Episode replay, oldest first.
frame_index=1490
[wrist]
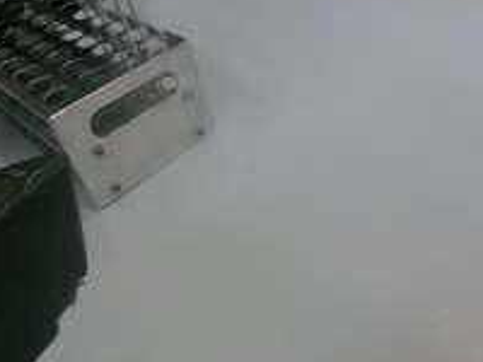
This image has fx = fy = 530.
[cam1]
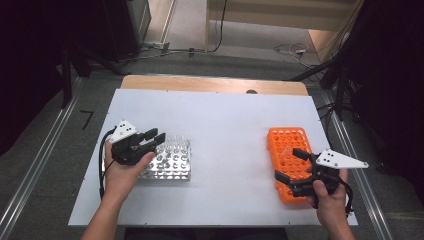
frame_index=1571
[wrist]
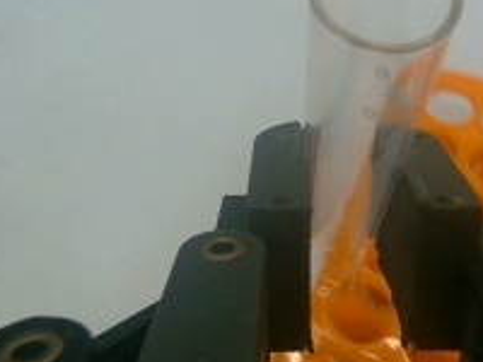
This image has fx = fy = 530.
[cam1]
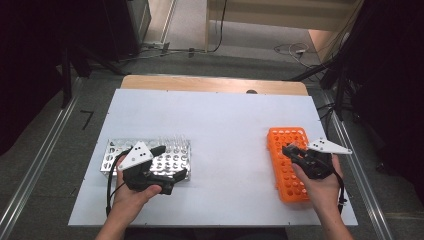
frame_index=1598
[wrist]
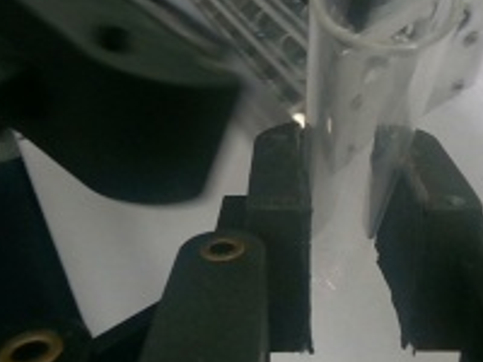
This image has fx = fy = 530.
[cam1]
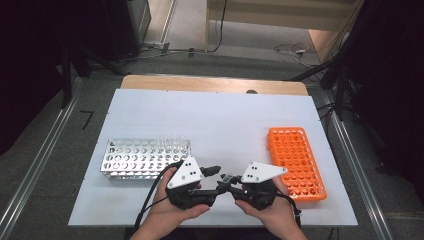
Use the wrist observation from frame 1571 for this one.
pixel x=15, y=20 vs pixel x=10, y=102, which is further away Between pixel x=15, y=20 and pixel x=10, y=102, the object deeper in the scene is pixel x=15, y=20.
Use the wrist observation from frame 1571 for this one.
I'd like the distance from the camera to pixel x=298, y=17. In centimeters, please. Pixel x=298, y=17 has a depth from the camera of 30.9 centimetres.
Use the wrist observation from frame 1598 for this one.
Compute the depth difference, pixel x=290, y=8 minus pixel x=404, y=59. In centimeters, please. Behind pixel x=404, y=59, at a greater camera distance, sits pixel x=290, y=8, by 14.9 centimetres.
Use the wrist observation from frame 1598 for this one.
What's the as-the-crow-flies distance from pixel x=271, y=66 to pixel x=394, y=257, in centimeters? The straight-line distance between pixel x=271, y=66 and pixel x=394, y=257 is 17.3 centimetres.
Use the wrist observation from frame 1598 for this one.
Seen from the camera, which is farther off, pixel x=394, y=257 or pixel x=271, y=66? Between pixel x=271, y=66 and pixel x=394, y=257, the one that lies farther from the camera is pixel x=271, y=66.
